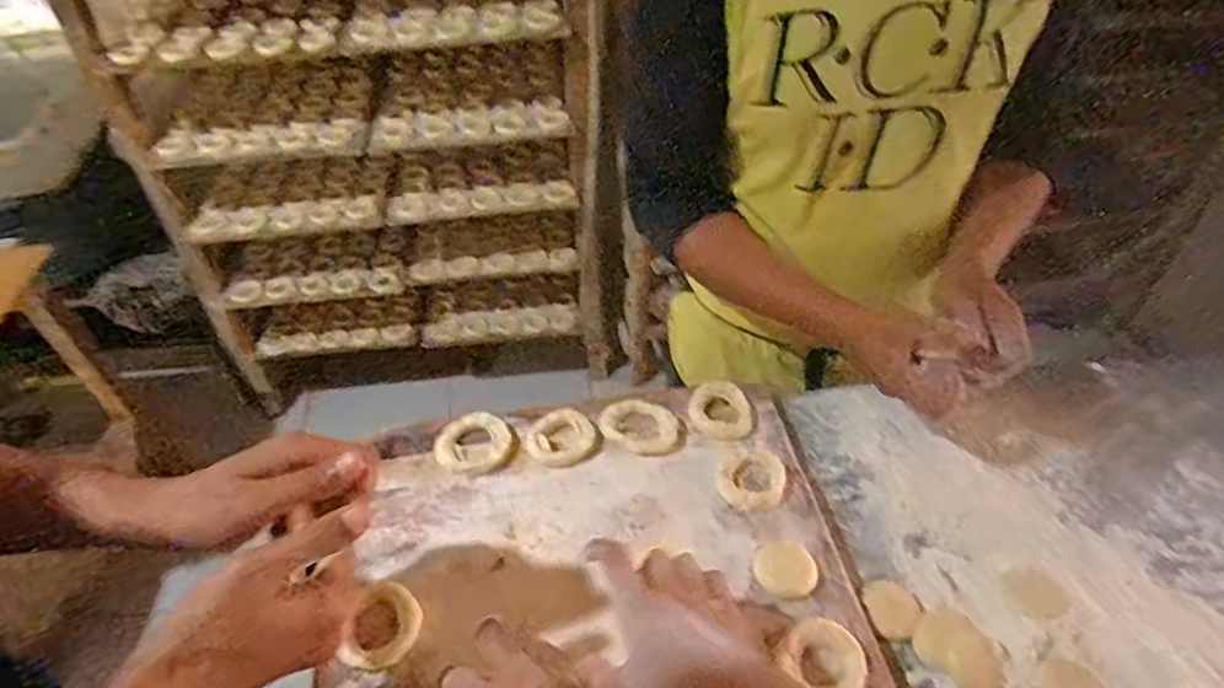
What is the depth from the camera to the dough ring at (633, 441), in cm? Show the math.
Edge pixels: (599, 416), (680, 441)
Actual size parallel to the image plane: about 8.4 cm
Size in pixels = sqrt((680 - 599)^2 + (441 - 416)^2) = 85 px
Focal length: about 690 px
Distance = focal length * actual size / size in pixels = 690 * 8.4 / 85 = 68.2 cm
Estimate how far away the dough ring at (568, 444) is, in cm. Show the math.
Edge pixels: (524, 437), (600, 437)
Actual size parallel to the image plane: about 7.4 cm
Size in pixels = 600 - 524 = 76 px
Distance = focal length * actual size / size in pixels = 690 * 7.4 / 76 = 67.2 cm
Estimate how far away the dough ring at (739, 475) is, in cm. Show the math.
Edge pixels: (716, 480), (789, 481)
Actual size parallel to the image plane: about 6.8 cm
Size in pixels = sqrt((789 - 716)^2 + (481 - 480)^2) = 73 px
Distance = focal length * actual size / size in pixels = 690 * 6.8 / 73 = 64.3 cm
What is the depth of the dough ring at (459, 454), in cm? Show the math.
Edge pixels: (433, 443), (517, 442)
Actual size parallel to the image plane: about 8.1 cm
Size in pixels = sqrt((517 - 433)^2 + (443 - 442)^2) = 84 px
Distance = focal length * actual size / size in pixels = 690 * 8.1 / 84 = 66.5 cm
